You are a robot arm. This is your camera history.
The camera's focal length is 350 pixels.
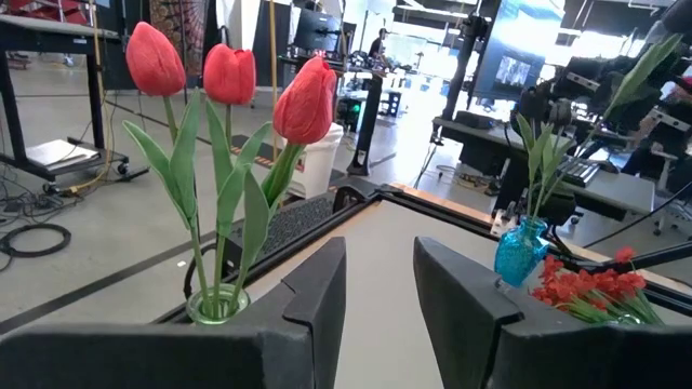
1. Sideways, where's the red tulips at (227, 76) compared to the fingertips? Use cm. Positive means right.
-10.4
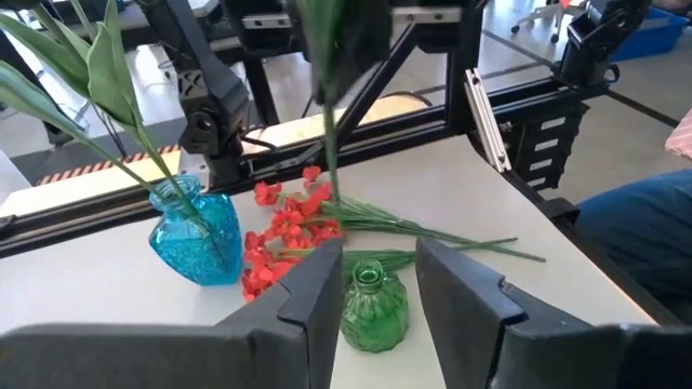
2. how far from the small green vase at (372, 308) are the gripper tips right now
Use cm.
19.4
